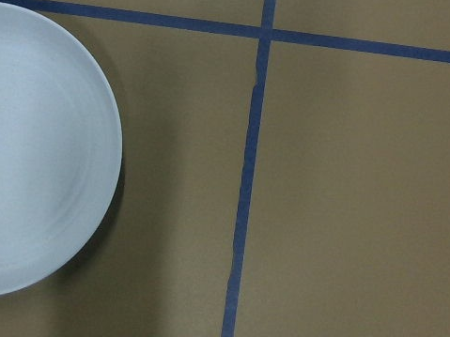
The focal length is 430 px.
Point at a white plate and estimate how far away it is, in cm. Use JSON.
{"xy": [14, 134], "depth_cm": 35.6}
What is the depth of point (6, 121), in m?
0.357
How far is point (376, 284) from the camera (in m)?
0.356
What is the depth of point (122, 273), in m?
0.355
